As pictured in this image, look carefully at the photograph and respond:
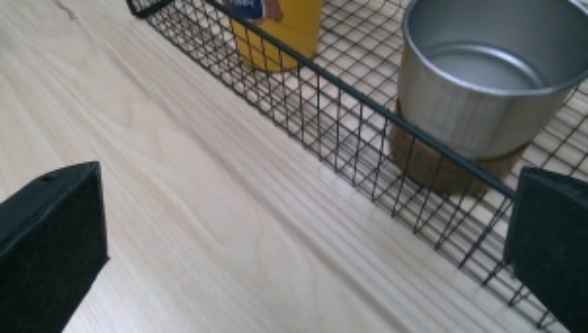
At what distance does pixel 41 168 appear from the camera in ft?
0.87

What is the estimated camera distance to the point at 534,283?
3.46 inches

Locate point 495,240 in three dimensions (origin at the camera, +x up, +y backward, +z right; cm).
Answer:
(-3.7, -22.3, 10.1)

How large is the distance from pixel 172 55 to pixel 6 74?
136mm

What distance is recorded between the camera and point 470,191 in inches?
9.09

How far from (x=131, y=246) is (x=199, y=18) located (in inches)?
7.88

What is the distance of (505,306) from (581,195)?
5.82 inches

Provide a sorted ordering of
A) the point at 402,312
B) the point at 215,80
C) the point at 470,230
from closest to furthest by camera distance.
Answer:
the point at 402,312 < the point at 470,230 < the point at 215,80

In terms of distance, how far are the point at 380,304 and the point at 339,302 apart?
0.02m

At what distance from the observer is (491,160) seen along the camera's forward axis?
206 millimetres

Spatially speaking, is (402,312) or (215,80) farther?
(215,80)

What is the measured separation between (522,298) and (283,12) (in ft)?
0.64

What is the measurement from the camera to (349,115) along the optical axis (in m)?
0.28

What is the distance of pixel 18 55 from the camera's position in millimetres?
330

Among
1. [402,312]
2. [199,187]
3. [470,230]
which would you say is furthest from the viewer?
[199,187]

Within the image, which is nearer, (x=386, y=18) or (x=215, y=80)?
(x=215, y=80)

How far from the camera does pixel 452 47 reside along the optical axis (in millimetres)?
232

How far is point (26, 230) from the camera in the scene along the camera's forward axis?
62mm

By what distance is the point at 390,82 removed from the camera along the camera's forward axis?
288mm

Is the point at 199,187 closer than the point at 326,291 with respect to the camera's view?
No

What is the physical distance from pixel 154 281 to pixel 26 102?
0.606ft

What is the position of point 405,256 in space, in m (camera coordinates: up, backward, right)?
(-0.045, -0.221, 0.056)

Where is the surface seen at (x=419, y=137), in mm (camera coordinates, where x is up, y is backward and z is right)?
(11, -163, 47)
